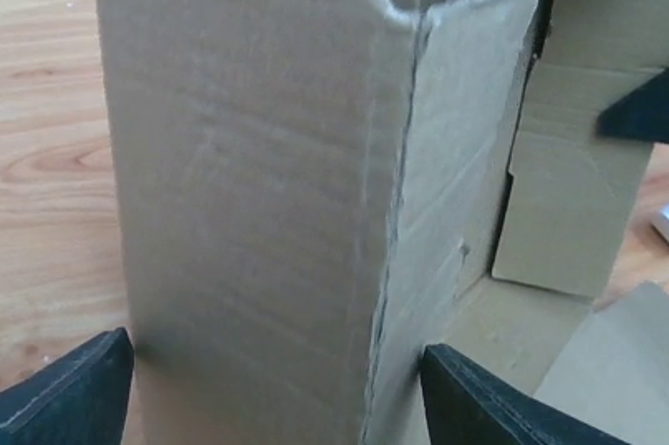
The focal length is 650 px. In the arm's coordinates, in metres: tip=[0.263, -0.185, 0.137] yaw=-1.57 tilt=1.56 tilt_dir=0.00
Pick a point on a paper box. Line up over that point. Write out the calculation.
Paper box: pixel (368, 174)
Where the gripper would land: (273, 350)
Offset right in the image ≈ -0.004 m
Offset up in the image ≈ -0.008 m, ignoring height (the point only appears above the landing spot because of the viewpoint)
Image right, in the arm's axes = (cos(yaw), sin(yaw)) = (cos(-1.57), sin(-1.57)) = (0.001, -1.000)
Image up, in the arm's axes = (-sin(yaw), cos(yaw)) = (1.000, 0.001)
Move = offset right × image right + offset up × image up = -0.004 × (0.001, -1.000) + (-0.008) × (1.000, 0.001) = (-0.008, 0.004) m
Target = tip + move = (0.263, -0.185) + (-0.008, 0.004) = (0.255, -0.181) m
Length of the move = √((-0.008)² + 0.004²) = 0.009 m
Lined up before moving (within 0.02 m)? 0.009 < 0.02, so yes
